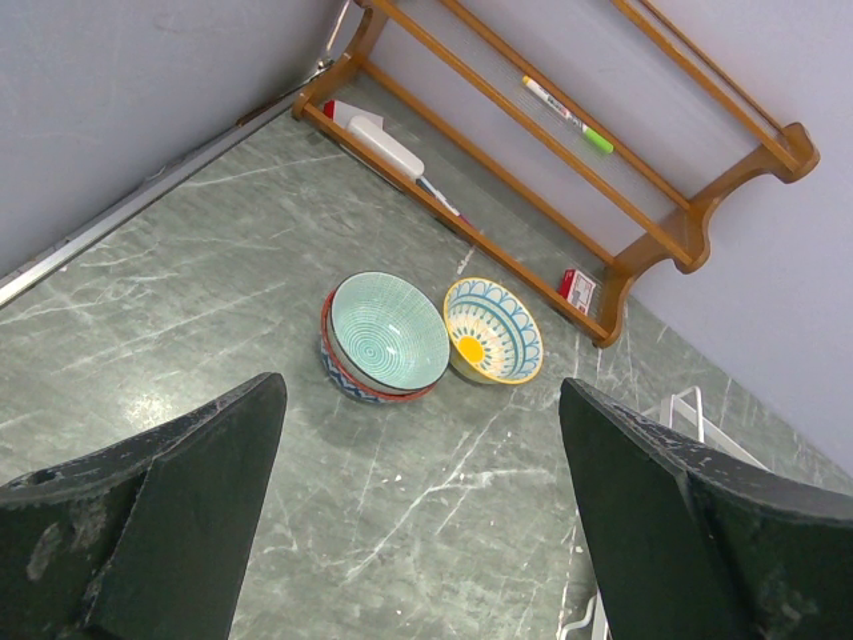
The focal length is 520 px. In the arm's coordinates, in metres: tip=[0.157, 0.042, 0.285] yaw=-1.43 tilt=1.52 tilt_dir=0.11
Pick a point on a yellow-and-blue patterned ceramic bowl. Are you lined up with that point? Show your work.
Yellow-and-blue patterned ceramic bowl: at (492, 331)
Going straight down, the gripper lands at: (202, 565)
Gap right in the image ≈ 0.238 m
Gap up in the image ≈ 0.265 m
Image right, in the arm's axes = (cos(yaw), sin(yaw)) = (cos(-1.43), sin(-1.43)) = (0.140, -0.990)
Image up, in the arm's axes = (-sin(yaw), cos(yaw)) = (0.990, 0.140)
Move = gap right * image right + gap up * image up = 0.238 * (0.140, -0.990) + 0.265 * (0.990, 0.140) = (0.296, -0.199) m
Target = tip + move = (0.157, 0.042) + (0.296, -0.199) = (0.453, -0.157) m
Length of the move = sqrt(0.296^2 + (-0.199)^2) = 0.357 m
Lined up (within 0.02 m)? 0.357 >= 0.02, so no
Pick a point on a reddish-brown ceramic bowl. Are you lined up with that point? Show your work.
Reddish-brown ceramic bowl: at (349, 380)
Going straight down, the gripper lands at: (202, 565)
Gap right in the image ≈ 0.068 m
Gap up in the image ≈ 0.138 m
Image right, in the arm's axes = (cos(yaw), sin(yaw)) = (cos(-1.43), sin(-1.43)) = (0.140, -0.990)
Image up, in the arm's axes = (-sin(yaw), cos(yaw)) = (0.990, 0.140)
Move = gap right * image right + gap up * image up = 0.068 * (0.140, -0.990) + 0.138 * (0.990, 0.140) = (0.146, -0.048) m
Target = tip + move = (0.157, 0.042) + (0.146, -0.048) = (0.303, -0.006) m
Length of the move = sqrt(0.146^2 + (-0.048)^2) = 0.154 m
Lined up (within 0.02 m)? 0.154 >= 0.02, so no
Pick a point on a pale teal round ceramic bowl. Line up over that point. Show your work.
Pale teal round ceramic bowl: at (388, 331)
Going straight down, the gripper lands at: (202, 565)
Gap right in the image ≈ 0.098 m
Gap up in the image ≈ 0.196 m
Image right, in the arm's axes = (cos(yaw), sin(yaw)) = (cos(-1.43), sin(-1.43)) = (0.140, -0.990)
Image up, in the arm's axes = (-sin(yaw), cos(yaw)) = (0.990, 0.140)
Move = gap right * image right + gap up * image up = 0.098 * (0.140, -0.990) + 0.196 * (0.990, 0.140) = (0.208, -0.070) m
Target = tip + move = (0.157, 0.042) + (0.208, -0.070) = (0.365, -0.028) m
Length of the move = sqrt(0.208^2 + (-0.070)^2) = 0.219 m
Lined up before moving (within 0.02 m)? 0.219 >= 0.02, so no
